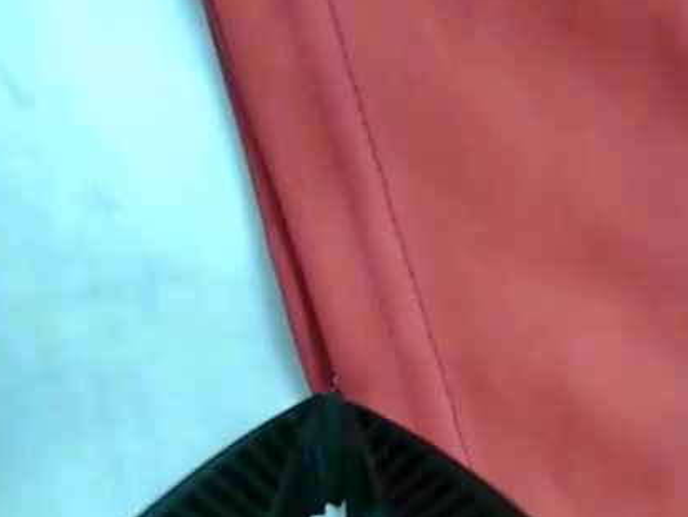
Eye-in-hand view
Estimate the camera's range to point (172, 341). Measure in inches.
5.8 in
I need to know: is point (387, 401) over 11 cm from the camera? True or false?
true
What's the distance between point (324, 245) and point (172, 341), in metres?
0.036 m
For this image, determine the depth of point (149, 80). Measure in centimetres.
14.0 cm
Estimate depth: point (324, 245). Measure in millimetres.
138 mm
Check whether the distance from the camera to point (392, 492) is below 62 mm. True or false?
false
